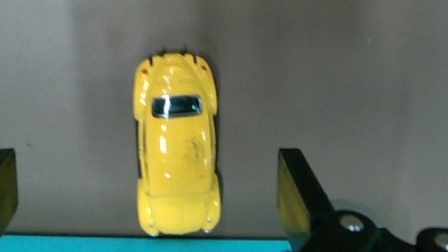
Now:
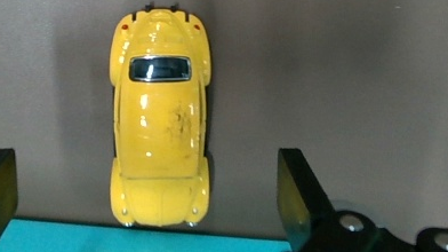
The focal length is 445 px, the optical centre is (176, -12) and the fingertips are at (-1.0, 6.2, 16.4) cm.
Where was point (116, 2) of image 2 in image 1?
[133, 48]
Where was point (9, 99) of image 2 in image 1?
[47, 135]
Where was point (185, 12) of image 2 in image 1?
[193, 54]
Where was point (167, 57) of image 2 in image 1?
[181, 96]
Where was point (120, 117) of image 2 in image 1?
[144, 146]
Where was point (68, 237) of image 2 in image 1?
[103, 248]
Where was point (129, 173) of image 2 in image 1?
[154, 192]
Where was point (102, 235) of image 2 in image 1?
[131, 244]
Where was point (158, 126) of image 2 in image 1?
[176, 153]
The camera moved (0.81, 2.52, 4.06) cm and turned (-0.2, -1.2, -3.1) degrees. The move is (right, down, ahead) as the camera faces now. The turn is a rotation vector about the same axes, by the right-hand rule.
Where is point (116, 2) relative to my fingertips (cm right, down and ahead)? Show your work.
In image 1: (133, 48)
Lens distortion: small
With the camera's turn undone = (133, 48) rotated by (0.2, 1.2, 3.1) degrees = (139, 44)
Disparity in y = 44 − 2 = 42 px
Pixels from centre = 44 − (-12) = 56 px
Depth = (focal length × move down − pixels from centre × move ahead) / disparity = (445 × 2.52 − 56 × 4.06) / 42 = (1121.4 − 227.36) / 42 = 894.04 / 42 = 21.3 cm
Right of the camera = (x − centre x) × depth / focal length = (116 − 176) × 21.3 / 445 = -2.9 cm
Down from the camera = (y − centre y) × depth / focal length = (2 − (-12)) × 21.3 / 445 = 0.7 cm
Offset = (right, down, depth) − fingertips = (-2.9, 0.7, 21.3) − (-1.0, 6.2, 16.4) = (-1.9, -5.5, 4.9) cm
Between the fingers? no
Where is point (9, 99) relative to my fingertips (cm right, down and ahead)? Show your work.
In image 1: (47, 135)
Lens distortion: small
With the camera's turn undone = (47, 135) rotated by (0.2, 1.2, 3.1) degrees = (50, 126)
Disparity in x = 50 − 9 = 41 px
Pixels from centre = 50 − 176 = -126 px
Depth = (focal length × move right − pixels from centre × move ahead) / disparity = (445 × 0.81 − (-126) × 4.06) / 41 = (360.45 − (-511.56)) / 41 = 872.01 / 41 = 21.3 cm
Right of the camera = (x − centre x) × depth / focal length = (9 − 176) × 21.3 / 445 = -8.0 cm
Down from the camera = (y − centre y) × depth / focal length = (99 − (-12)) × 21.3 / 445 = 5.3 cm
Offset = (right, down, depth) − fingertips = (-8.0, 5.3, 21.3) − (-1.0, 6.2, 16.4) = (-7.0, -0.9, 4.9) cm
Between the fingers? no
